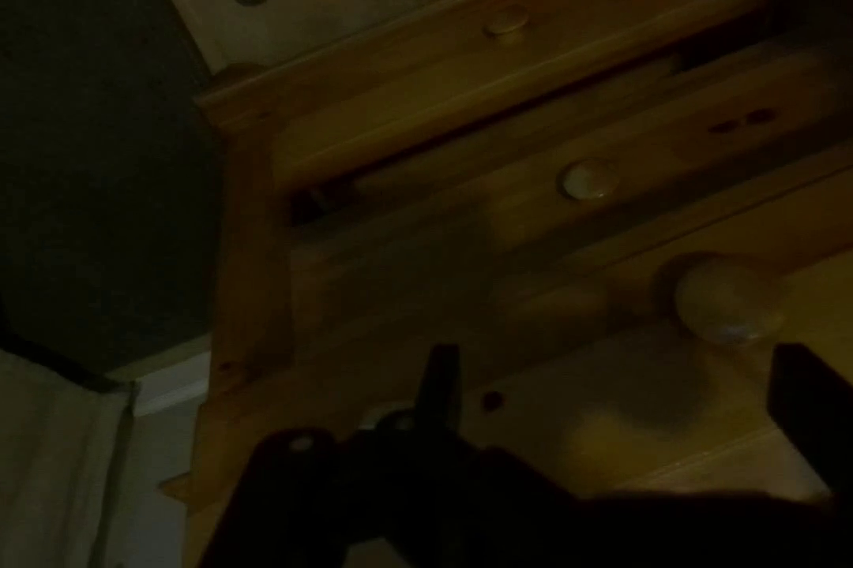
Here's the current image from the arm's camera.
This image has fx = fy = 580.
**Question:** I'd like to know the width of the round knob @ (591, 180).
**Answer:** 44 mm.

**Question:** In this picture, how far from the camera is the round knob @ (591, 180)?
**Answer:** 456 mm.

